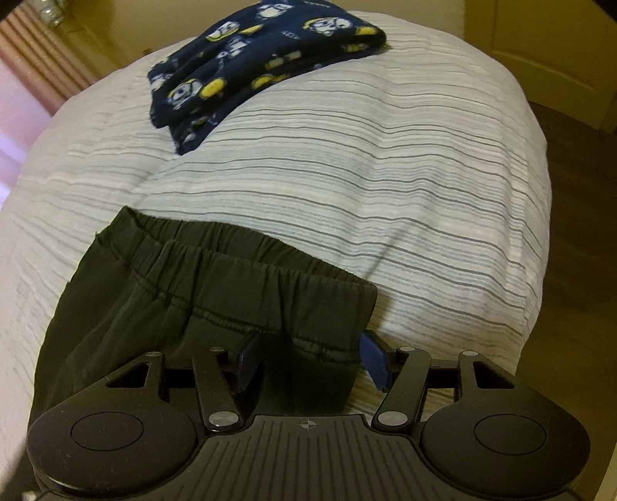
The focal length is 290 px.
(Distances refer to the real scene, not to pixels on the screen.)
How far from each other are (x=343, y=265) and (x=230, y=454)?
170 millimetres

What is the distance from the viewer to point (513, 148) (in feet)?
0.66

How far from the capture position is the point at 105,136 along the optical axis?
1.384ft

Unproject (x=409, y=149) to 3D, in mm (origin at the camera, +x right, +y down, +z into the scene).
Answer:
(85, -102, 223)

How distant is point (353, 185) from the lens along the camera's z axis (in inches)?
8.94

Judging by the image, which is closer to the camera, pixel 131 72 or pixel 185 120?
pixel 185 120

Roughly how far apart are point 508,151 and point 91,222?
519 millimetres

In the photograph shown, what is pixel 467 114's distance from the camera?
21.8cm

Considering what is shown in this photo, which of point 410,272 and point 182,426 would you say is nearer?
point 182,426

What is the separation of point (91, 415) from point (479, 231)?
23.1 cm

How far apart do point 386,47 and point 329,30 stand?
3.36 inches

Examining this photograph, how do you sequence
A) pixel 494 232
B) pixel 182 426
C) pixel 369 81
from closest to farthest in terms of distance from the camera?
pixel 182 426 < pixel 494 232 < pixel 369 81

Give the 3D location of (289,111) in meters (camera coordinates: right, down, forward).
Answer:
(-0.022, -0.162, 0.268)

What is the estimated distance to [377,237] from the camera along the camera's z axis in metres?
0.21

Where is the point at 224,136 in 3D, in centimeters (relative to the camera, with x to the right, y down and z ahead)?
(-9.3, -14.5, 28.5)

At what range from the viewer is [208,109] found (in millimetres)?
292

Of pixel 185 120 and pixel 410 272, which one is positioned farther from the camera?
pixel 185 120

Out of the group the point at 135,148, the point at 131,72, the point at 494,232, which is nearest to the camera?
the point at 494,232

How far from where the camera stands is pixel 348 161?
23.4 centimetres

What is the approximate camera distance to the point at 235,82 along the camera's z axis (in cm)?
27.6

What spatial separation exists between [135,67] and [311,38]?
605 millimetres

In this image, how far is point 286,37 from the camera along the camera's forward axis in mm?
265

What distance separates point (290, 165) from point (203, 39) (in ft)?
0.99
